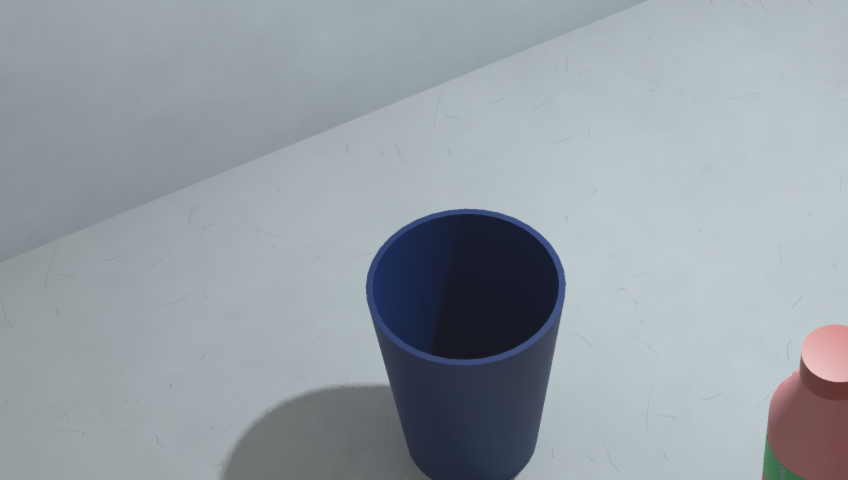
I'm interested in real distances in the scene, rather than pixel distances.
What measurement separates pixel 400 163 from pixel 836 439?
1.107 feet

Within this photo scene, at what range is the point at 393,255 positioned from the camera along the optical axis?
1.223 meters

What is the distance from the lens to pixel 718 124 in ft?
4.624

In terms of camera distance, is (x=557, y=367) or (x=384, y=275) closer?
(x=384, y=275)

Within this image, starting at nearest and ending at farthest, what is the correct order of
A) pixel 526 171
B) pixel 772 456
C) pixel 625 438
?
1. pixel 772 456
2. pixel 625 438
3. pixel 526 171

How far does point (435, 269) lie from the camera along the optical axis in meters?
1.248

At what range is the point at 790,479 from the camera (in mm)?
1171

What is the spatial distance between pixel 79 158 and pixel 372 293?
0.213 m

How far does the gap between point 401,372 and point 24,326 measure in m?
0.233

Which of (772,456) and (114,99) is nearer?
(772,456)

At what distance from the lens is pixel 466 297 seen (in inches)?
49.78

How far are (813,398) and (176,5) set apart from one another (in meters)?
0.368

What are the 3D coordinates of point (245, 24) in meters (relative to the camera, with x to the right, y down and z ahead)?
(-0.087, -0.105, 1.332)

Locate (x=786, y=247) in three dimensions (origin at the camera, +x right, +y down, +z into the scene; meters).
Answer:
(0.180, 0.004, 1.356)

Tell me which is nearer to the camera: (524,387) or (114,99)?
(524,387)

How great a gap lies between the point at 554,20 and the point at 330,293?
206mm

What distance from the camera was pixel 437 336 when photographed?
4.190ft

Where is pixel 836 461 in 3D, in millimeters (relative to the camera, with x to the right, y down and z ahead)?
(174, 93, 1151)

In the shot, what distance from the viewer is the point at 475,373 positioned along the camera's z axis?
118.0 cm

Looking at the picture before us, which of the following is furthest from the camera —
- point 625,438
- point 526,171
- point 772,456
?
point 526,171

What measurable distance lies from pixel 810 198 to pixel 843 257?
0.041 meters

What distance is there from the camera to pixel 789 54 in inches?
56.65

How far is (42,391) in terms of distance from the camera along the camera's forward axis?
131.6 centimetres
